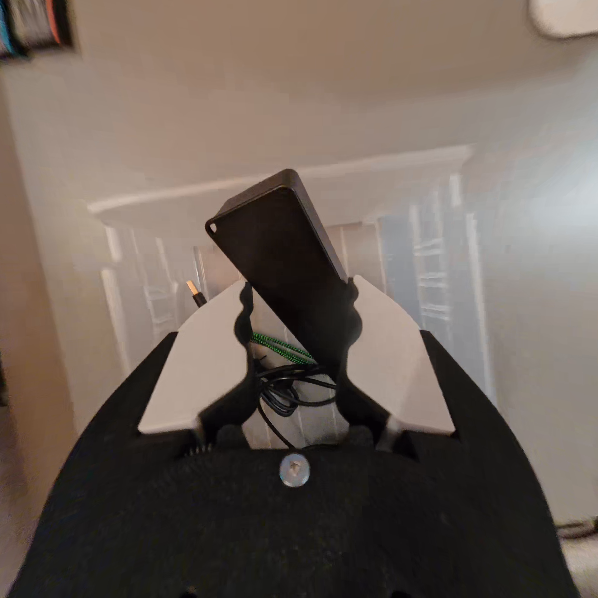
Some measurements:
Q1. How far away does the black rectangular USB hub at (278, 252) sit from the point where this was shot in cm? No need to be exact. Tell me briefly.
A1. 11 centimetres or so.

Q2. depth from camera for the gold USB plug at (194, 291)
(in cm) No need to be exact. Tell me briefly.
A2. Depth: 22 centimetres.

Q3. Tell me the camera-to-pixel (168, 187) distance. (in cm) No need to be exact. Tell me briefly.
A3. Pixel (168, 187) sits about 24 centimetres away.

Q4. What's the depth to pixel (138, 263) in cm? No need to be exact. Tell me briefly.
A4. I'd say 24 centimetres.

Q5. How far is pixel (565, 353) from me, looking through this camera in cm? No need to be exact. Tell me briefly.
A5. Close to 25 centimetres.

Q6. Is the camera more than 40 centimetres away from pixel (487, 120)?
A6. no

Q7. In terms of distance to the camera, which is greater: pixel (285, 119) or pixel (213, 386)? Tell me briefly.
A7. I think pixel (285, 119).

